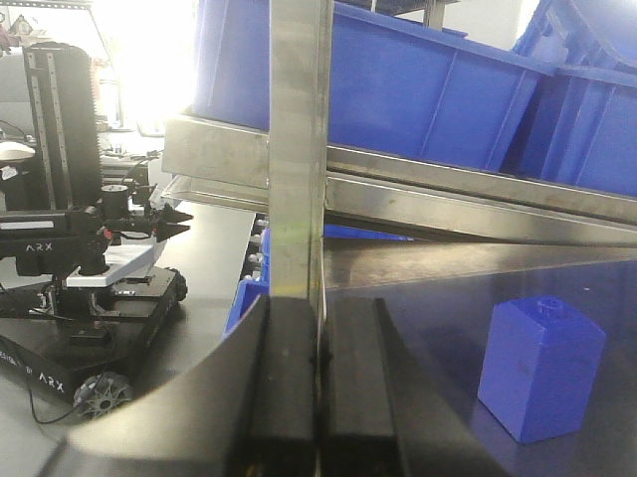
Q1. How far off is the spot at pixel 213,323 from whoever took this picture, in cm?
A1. 158.6 cm

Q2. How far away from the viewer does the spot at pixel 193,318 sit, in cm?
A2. 160.8 cm

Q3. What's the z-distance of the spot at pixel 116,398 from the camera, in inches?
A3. 47.5 in

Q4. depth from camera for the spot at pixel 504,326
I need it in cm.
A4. 29.3 cm

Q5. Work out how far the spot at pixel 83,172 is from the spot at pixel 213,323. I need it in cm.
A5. 65.2 cm

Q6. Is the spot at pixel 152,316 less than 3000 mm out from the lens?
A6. yes

